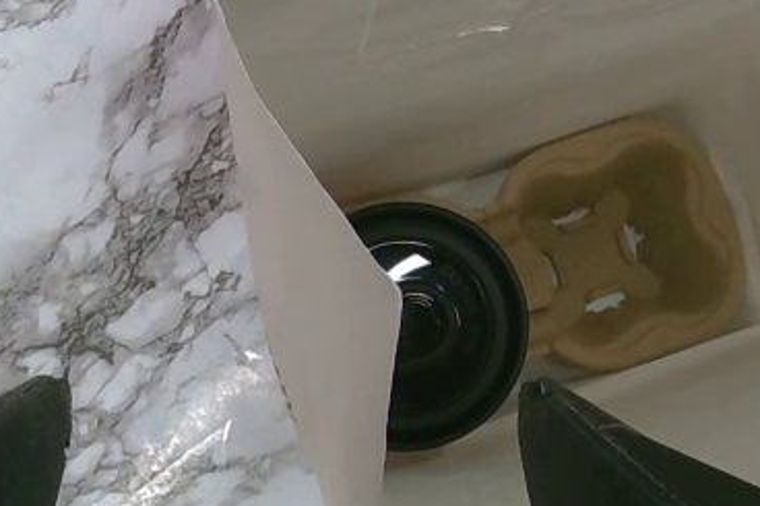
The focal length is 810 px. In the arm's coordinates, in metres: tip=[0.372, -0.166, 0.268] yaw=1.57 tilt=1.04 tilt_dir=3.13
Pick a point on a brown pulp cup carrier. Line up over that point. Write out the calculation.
Brown pulp cup carrier: at (616, 219)
Where the gripper would land: (295, 403)
Error right in the picture ≈ 0.146 m
Error up in the picture ≈ 0.089 m
Picture right, in the arm's axes = (cos(yaw), sin(yaw)) = (cos(1.57), sin(1.57)) = (0.001, 1.000)
Picture up, in the arm's axes = (-sin(yaw), cos(yaw)) = (-1.000, 0.001)
Move = error right · picture right + error up · picture up = 0.146 · (0.001, 1.000) + 0.089 · (-1.000, 0.001) = (-0.089, 0.146) m
Goal = tip + move = (0.372, -0.166) + (-0.089, 0.146) = (0.283, -0.020) m
Length of the move = √((-0.089)² + 0.146²) = 0.171 m
Lined up to begin with (within 0.02 m)? 0.171 ≥ 0.02, so no
